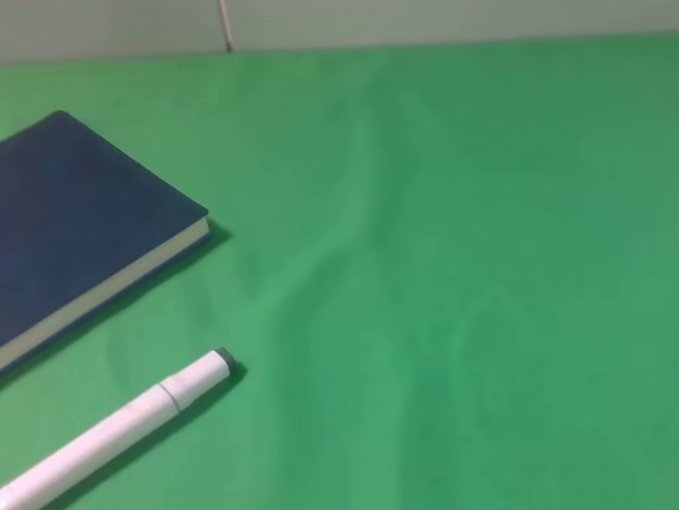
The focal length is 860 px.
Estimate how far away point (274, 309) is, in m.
0.48
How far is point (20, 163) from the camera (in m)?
0.54
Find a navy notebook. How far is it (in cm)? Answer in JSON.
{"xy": [69, 221], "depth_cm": 50.3}
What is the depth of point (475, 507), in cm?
39.0
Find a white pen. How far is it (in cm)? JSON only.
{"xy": [40, 484], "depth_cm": 39.4}
